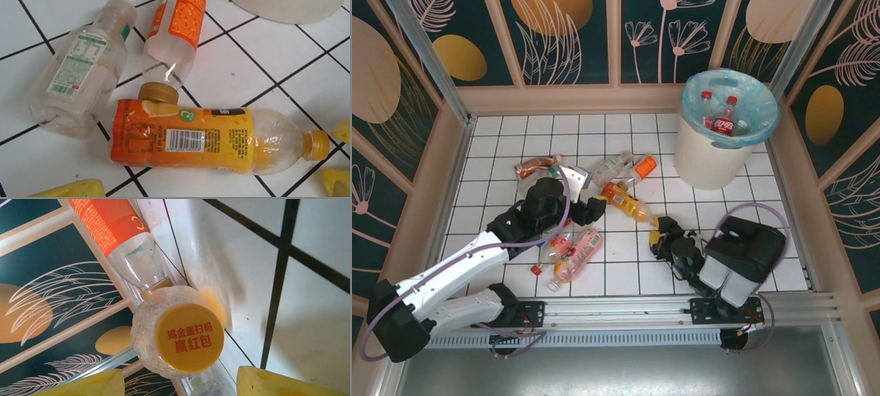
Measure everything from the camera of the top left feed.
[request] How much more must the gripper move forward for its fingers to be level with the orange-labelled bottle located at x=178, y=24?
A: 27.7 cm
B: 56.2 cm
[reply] A
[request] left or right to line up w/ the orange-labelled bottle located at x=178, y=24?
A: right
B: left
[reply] B
